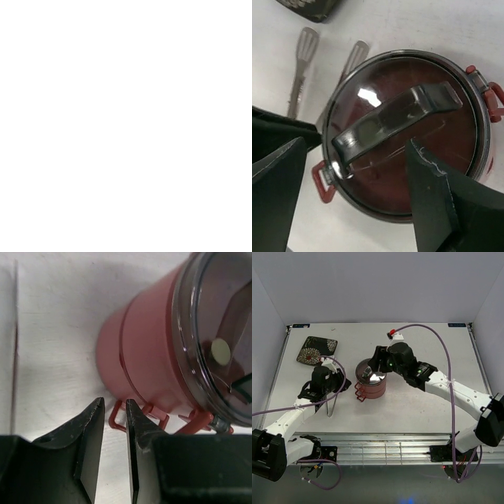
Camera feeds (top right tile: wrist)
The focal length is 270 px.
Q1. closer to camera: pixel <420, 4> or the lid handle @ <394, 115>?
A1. The lid handle @ <394, 115>.

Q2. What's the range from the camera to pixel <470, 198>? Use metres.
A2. 0.073 m.

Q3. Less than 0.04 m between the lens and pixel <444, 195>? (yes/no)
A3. No.

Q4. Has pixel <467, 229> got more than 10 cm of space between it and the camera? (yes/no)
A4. No.

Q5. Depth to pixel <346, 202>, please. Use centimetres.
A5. 40.2 cm.

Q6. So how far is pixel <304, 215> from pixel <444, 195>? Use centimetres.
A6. 39.2 cm.

